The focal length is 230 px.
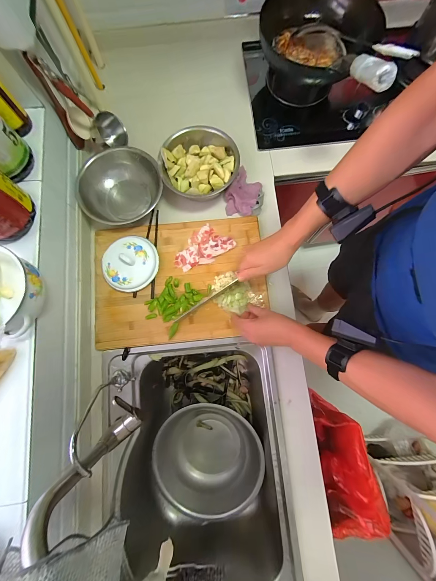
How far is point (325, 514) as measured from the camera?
1.800 feet

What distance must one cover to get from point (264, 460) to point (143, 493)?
0.422 meters

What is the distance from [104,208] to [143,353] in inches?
16.61

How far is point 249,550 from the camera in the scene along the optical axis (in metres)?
0.598

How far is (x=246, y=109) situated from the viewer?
2.690ft

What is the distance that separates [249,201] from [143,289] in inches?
14.81

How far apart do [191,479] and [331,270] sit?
852mm

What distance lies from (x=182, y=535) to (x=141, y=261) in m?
0.766

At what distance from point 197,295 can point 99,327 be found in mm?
262

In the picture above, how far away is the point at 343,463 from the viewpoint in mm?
652

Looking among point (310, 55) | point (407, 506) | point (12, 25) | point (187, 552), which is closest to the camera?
point (12, 25)

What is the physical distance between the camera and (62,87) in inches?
20.76

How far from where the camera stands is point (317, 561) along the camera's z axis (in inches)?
20.55

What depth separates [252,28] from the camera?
31.39 inches

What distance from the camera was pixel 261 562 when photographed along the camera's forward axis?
566 millimetres

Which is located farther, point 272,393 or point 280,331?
point 272,393

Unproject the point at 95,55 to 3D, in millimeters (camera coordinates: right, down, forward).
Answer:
(-421, -809, 797)

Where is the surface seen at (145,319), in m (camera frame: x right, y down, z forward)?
(-0.187, 0.075, 0.593)

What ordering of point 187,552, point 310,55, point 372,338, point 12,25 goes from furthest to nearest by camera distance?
point 310,55 → point 187,552 → point 12,25 → point 372,338

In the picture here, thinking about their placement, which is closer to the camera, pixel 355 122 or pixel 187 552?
pixel 187 552

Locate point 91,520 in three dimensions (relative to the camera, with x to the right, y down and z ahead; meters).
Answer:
(-0.260, 0.472, 0.474)

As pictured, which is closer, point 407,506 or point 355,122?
point 355,122

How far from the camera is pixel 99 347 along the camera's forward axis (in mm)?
587
